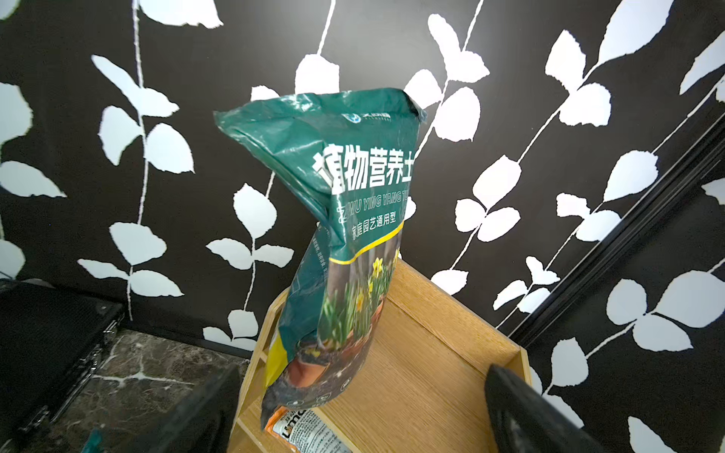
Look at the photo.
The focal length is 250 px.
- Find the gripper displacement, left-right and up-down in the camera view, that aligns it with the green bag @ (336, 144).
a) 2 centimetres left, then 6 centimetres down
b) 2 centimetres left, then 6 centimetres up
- b) 2 centimetres left, then 6 centimetres up
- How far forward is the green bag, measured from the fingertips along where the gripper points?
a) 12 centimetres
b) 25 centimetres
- a) 12 centimetres
